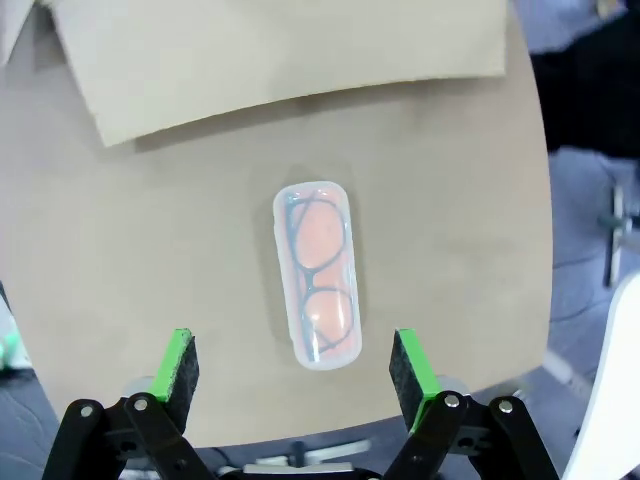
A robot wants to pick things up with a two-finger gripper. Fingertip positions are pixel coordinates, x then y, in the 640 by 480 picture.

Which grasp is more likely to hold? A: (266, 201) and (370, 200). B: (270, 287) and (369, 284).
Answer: B

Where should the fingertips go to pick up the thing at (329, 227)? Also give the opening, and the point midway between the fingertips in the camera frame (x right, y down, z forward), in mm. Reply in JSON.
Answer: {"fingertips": [[270, 287], [369, 283]], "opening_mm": 88, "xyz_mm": [0, 34, 316]}

